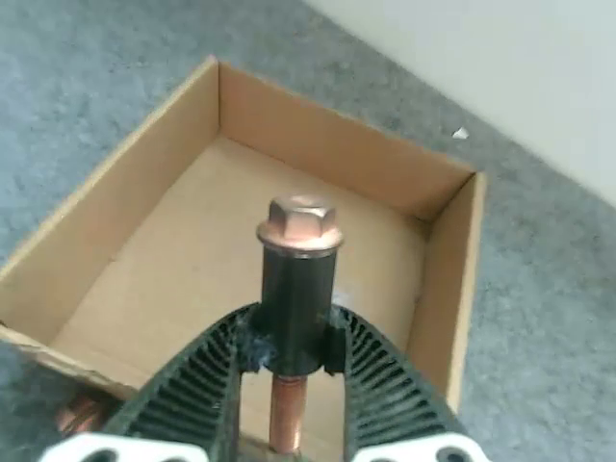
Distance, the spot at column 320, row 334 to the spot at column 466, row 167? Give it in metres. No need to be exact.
0.14 m
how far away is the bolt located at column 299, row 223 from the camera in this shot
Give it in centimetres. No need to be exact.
10 cm
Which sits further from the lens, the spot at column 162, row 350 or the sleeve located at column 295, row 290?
the spot at column 162, row 350
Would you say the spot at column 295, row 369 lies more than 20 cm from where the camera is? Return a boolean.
false
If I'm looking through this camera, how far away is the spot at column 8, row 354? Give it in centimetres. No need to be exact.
17 cm
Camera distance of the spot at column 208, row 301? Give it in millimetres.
198 mm
